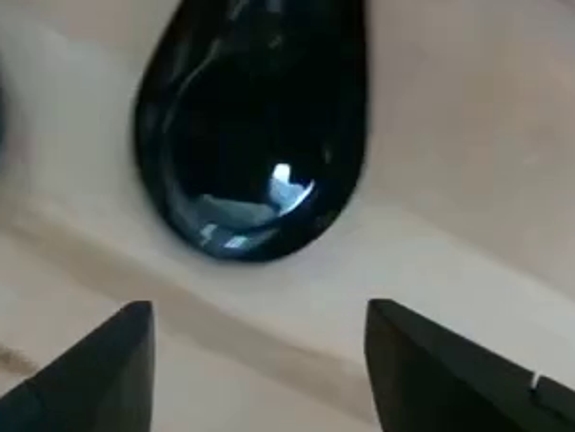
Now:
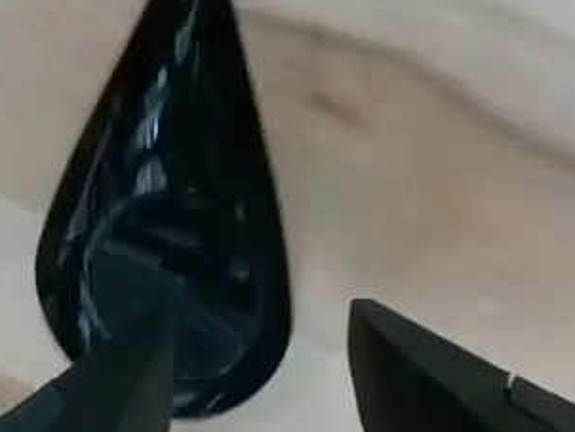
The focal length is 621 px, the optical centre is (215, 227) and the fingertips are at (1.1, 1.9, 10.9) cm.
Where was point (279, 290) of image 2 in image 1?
[355, 134]
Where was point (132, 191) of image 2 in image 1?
[229, 32]
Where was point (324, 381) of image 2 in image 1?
[385, 237]
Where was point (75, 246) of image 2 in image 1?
[172, 85]
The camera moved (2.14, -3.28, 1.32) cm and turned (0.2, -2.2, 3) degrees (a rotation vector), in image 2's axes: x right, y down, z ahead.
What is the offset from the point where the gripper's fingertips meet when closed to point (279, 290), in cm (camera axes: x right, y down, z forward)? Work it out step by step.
In image 1: (355, 134)
Lens distortion: small
Corrected for the turn = (355, 134) rotated by (-0.2, 2.2, -3) degrees = (375, 127)
Shift in y = 127 − 290 = -163 px
Pixels from centre = 127 − 227 = -100 px
Depth = (focal length × move down − pixels from centre × move ahead) ÷ shift = (621 × (-3.28) − (-100) × 1.32) ÷ (-163) = (-2036.88 − (-132)) ÷ (-163) = -1904.88 ÷ (-163) = 11.7 cm
Right of the camera = (x − centre x) × depth ÷ focal length = (279 − 215) × 11.7 ÷ 621 = 1.2 cm
Down from the camera = (y − centre y) × depth ÷ focal length = (290 − 227) × 11.7 ÷ 621 = 1.2 cm
From the fingertips = (right, down, depth) − fingertips = (1.2, 1.2, 11.7) − (1.1, 1.9, 10.9) = (0.1, -0.7, 0.8) cm
Between the fingers? maybe
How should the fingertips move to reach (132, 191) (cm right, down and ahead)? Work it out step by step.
In image 1: (229, 32)
Lens distortion: small
Corrected for the turn = (229, 32) rotated by (-0.2, 2.2, -3) degrees = (243, 33)
Shift in y = 33 − 191 = -158 px
Pixels from centre = 33 − 227 = -194 px
Depth = (focal length × move down − pixels from centre × move ahead) ÷ shift = (621 × (-3.28) − (-194) × 1.32) ÷ (-158) = (-2036.88 − (-256.08)) ÷ (-158) = -1780.8 ÷ (-158) = 11.3 cm
Right of the camera = (x − centre x) × depth ÷ focal length = (132 − 215) × 11.3 ÷ 621 = -1.5 cm
Down from the camera = (y − centre y) × depth ÷ focal length = (191 − 227) × 11.3 ÷ 621 = -0.7 cm
From the fingertips = (right, down, depth) − fingertips = (-1.5, -0.7, 11.3) − (1.1, 1.9, 10.9) = (-2.6, -2.6, 0.4) cm
Between the fingers? no
